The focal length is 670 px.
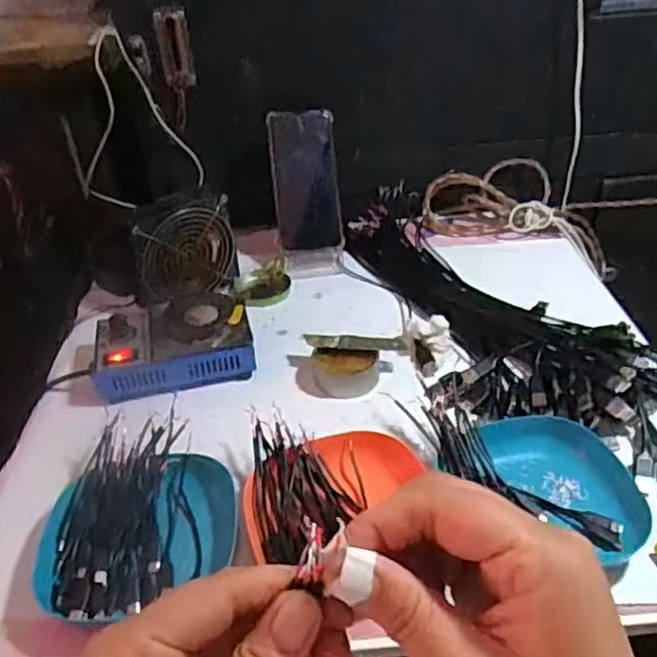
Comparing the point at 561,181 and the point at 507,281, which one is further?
the point at 561,181

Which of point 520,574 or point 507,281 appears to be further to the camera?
point 507,281

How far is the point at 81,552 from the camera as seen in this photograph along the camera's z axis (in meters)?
0.487

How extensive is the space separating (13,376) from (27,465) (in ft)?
1.455

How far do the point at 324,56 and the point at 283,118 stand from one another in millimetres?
96

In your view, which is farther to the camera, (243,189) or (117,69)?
(243,189)

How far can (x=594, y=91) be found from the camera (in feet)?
2.696

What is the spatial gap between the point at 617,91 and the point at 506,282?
28.9 centimetres

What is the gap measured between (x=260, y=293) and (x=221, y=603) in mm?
577

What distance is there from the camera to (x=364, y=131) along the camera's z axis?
846 mm

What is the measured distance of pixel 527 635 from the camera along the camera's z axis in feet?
0.663

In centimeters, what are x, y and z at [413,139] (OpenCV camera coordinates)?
(10.8, -24.0, 85.5)

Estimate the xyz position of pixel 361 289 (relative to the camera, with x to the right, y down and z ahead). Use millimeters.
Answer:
(38, -45, 782)

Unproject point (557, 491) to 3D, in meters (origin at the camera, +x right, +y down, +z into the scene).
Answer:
(0.176, 0.125, 0.517)

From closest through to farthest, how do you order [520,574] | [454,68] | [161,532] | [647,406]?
[520,574] → [161,532] → [647,406] → [454,68]

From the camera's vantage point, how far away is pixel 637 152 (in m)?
0.857

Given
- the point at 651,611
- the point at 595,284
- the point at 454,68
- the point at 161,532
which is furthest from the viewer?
the point at 454,68

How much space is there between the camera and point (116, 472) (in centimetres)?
53.0

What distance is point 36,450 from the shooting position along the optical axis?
23.60 inches

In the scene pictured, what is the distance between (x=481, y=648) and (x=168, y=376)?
469mm

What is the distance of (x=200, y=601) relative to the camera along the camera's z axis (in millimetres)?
221

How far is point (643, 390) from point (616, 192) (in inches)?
14.75

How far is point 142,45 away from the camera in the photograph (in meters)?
0.759
